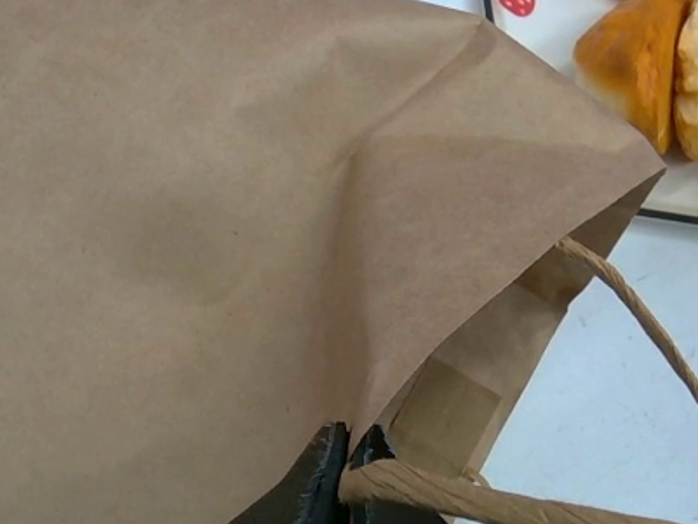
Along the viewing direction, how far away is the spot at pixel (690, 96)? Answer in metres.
0.416 metres

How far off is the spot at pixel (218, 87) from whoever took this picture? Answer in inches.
10.3 inches

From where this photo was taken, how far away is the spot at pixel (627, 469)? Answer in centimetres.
37.5 centimetres

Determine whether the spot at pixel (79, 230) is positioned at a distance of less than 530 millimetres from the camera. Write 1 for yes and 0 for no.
1

